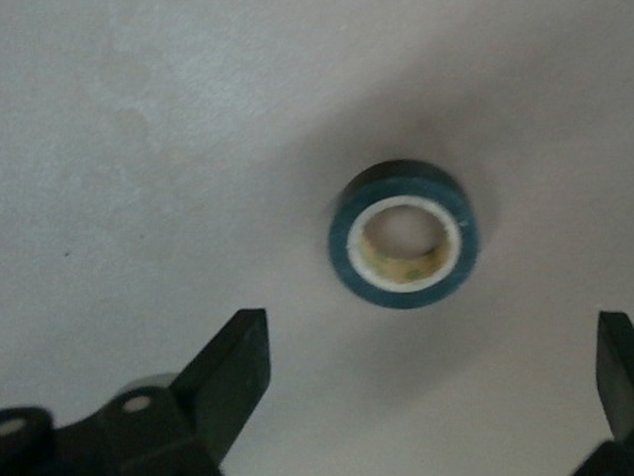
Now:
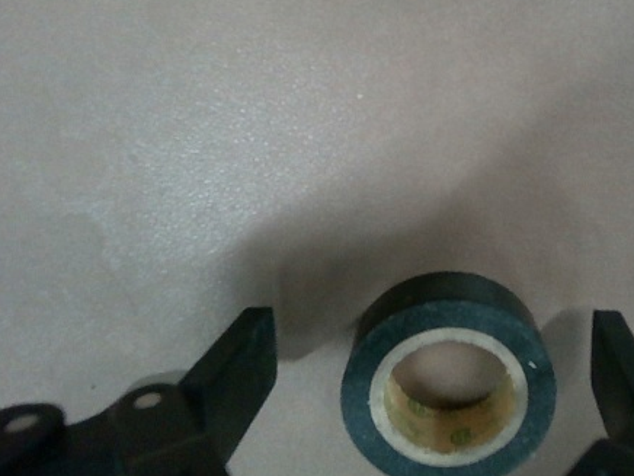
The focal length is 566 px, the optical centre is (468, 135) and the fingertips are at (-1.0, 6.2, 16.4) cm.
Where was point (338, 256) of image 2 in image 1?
[325, 146]
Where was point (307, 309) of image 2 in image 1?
[302, 183]
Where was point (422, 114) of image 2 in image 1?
[390, 42]
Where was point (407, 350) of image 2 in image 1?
[375, 211]
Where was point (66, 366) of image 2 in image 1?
[120, 220]
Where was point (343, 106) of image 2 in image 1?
[331, 34]
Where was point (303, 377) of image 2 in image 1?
[299, 231]
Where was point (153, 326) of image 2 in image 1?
[186, 194]
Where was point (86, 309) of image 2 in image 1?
[135, 180]
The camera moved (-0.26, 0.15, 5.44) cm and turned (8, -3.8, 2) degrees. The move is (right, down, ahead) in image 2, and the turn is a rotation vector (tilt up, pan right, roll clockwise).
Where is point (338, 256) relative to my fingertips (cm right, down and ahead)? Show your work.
Match in image 1: (325, 146)
Lens distortion: small
Without the rotation = (325, 146) rotated by (-8, 3.8, -2) degrees = (365, 229)
Disparity in x = 365 - 338 = 27 px
Pixels from centre = 365 - 468 = -103 px
Depth = (focal length * move right - pixels from centre * move ahead) / disparity = (566 * (-0.26) - (-103) * 5.44) / 27 = (-147.16 - (-560.32)) / 27 = 413.16 / 27 = 15.3 cm
Right of the camera = (x - centre x) * depth / focal length = (338 - 468) * 15.3 / 566 = -3.5 cm
Down from the camera = (y - centre y) * depth / focal length = (256 - 135) * 15.3 / 566 = 3.3 cm
Offset = (right, down, depth) - fingertips = (-3.5, 3.3, 15.3) - (-1.0, 6.2, 16.4) = (-2.5, -2.9, -1.1) cm
Between the fingers? no
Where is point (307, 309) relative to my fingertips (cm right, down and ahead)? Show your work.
Match in image 1: (302, 183)
Lens distortion: small
Without the rotation = (302, 183) rotated by (-8, 3.8, -2) degrees = (342, 268)
Disparity in y = 268 - 309 = -41 px
Pixels from centre = 268 - 135 = 133 px
Depth = (focal length * move down - pixels from centre * move ahead) / disparity = (566 * 0.15 - 133 * 5.44) / (-41) = (84.9 - 723.52) / (-41) = -638.62 / (-41) = 15.6 cm
Right of the camera = (x - centre x) * depth / focal length = (307 - 468) * 15.6 / 566 = -4.4 cm
Down from the camera = (y - centre y) * depth / focal length = (309 - 135) * 15.6 / 566 = 4.8 cm
Offset = (right, down, depth) - fingertips = (-4.4, 4.8, 15.6) - (-1.0, 6.2, 16.4) = (-3.4, -1.4, -0.8) cm
Between the fingers? maybe
